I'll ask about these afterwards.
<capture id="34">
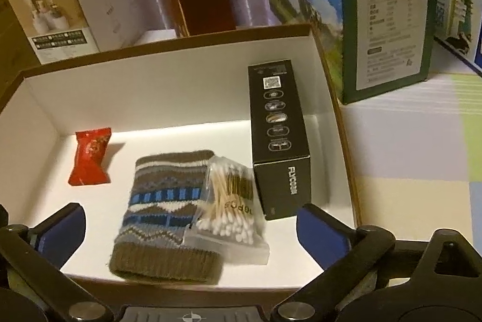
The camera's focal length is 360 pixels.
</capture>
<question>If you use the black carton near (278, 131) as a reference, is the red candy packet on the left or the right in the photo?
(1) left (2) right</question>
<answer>1</answer>
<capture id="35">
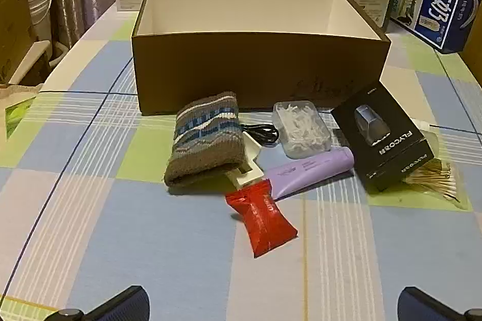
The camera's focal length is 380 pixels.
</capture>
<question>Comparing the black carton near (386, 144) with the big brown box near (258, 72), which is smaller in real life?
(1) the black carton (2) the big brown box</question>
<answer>1</answer>
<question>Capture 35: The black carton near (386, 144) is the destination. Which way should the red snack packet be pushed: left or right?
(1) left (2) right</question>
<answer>2</answer>
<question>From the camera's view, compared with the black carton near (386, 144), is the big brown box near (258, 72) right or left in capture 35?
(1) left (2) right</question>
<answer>1</answer>
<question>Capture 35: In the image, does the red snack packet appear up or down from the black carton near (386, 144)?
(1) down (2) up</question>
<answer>1</answer>
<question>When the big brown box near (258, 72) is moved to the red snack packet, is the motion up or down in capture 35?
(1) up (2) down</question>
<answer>2</answer>
